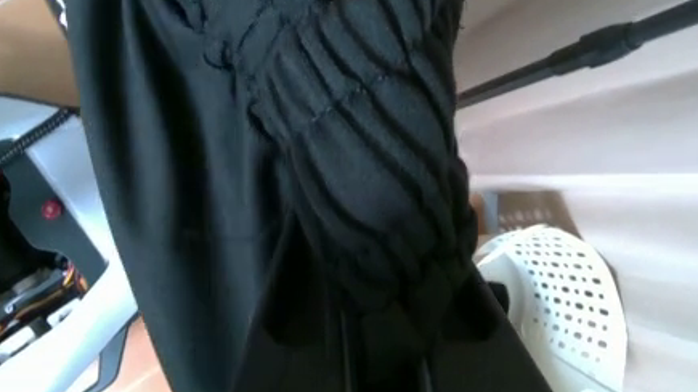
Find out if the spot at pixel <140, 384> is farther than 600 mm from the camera Yes
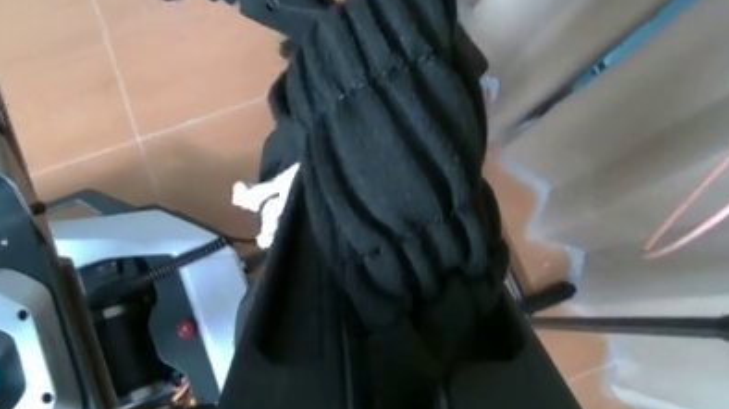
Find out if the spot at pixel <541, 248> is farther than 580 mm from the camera Yes
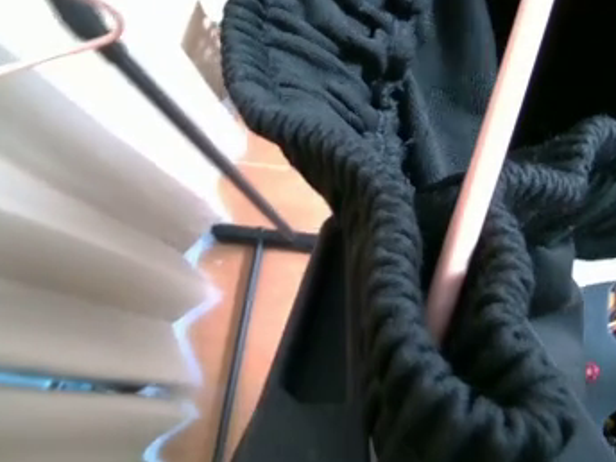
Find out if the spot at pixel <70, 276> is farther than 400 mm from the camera Yes
